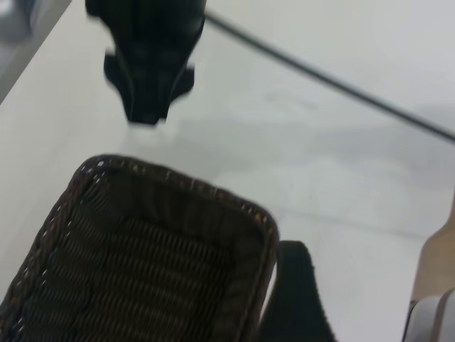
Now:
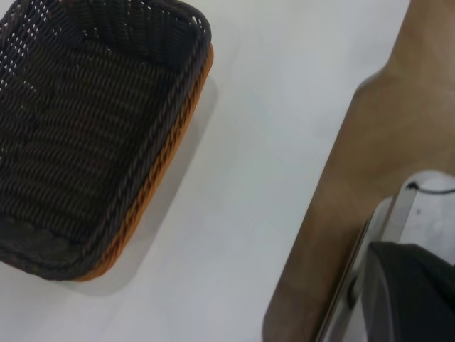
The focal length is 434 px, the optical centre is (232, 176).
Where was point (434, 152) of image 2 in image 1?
out of view
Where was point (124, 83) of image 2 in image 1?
[169, 266]
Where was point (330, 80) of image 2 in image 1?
[392, 243]
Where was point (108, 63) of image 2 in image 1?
[150, 244]
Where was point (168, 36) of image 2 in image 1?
[223, 225]
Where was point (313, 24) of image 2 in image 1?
[364, 177]
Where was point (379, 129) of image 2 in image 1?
hidden
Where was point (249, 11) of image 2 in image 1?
[294, 166]
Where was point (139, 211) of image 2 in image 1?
out of view
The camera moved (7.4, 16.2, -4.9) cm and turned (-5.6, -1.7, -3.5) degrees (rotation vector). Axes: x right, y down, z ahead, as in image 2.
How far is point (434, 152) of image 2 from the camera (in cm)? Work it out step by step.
In image 1: out of view, so can't triangulate
Depth by eye ≈ 135.8 cm
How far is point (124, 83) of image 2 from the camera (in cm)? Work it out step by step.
In image 1: (169, 266)
Lens distortion: small
Without the rotation = (169, 266) rotated by (5.6, 1.7, 3.5) degrees = (179, 219)
Disparity in y = 219 − 83 = 136 px
Pixels from centre = 219 − 176 = 43 px
Depth = (focal length × move down − pixels from centre × move ahead) ÷ disparity = (434 × 16.2 − 43 × (-4.9)) ÷ 136 = (7030.8 − (-210.7)) ÷ 136 = 7241.5 ÷ 136 = 53.2 cm
